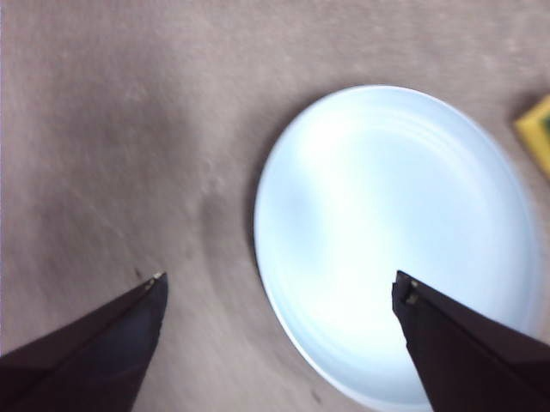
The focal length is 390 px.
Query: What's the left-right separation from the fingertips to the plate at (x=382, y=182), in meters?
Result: right by 0.071 meters
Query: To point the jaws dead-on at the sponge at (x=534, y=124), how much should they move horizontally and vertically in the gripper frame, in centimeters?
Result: right by 20.4 centimeters; up by 2.3 centimeters
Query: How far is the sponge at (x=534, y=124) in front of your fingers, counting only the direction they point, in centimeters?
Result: 20.5 centimeters
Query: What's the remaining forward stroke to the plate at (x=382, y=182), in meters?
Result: 0.146 meters
